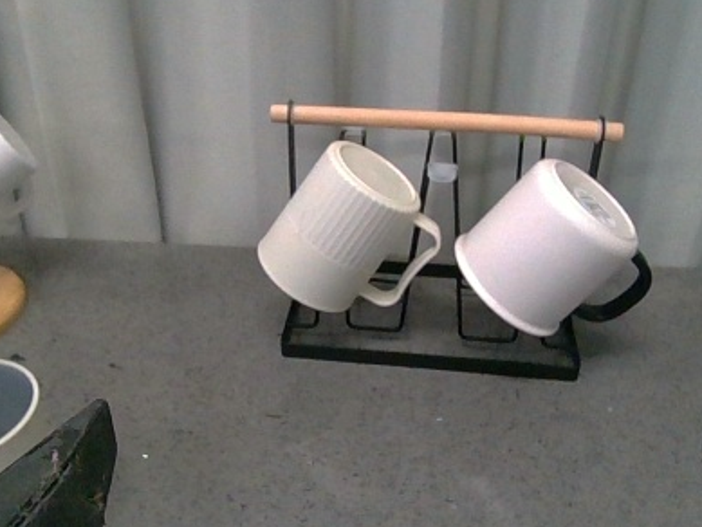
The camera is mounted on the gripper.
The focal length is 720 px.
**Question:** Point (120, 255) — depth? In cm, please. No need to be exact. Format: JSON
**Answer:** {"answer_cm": 69}

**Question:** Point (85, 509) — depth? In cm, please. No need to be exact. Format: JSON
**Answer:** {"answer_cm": 9}

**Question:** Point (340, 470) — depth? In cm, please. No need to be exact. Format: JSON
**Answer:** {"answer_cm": 46}

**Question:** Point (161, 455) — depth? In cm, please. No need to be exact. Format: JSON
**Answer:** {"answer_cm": 47}

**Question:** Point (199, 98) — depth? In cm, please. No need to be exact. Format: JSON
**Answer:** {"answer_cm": 64}

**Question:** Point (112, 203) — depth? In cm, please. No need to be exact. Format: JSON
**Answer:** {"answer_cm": 69}

